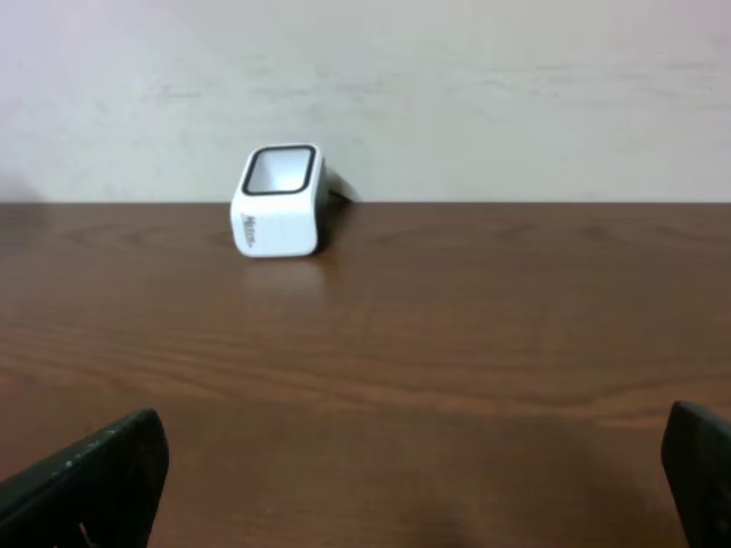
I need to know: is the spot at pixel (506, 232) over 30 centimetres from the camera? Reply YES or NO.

YES.

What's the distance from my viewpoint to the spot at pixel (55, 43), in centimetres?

61.5 centimetres.

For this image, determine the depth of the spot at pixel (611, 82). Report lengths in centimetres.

49.5 centimetres.

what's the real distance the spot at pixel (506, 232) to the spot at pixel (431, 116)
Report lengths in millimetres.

155 millimetres.

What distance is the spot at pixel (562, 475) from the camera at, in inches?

10.6 inches.

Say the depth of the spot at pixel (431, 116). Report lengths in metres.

0.549 metres.

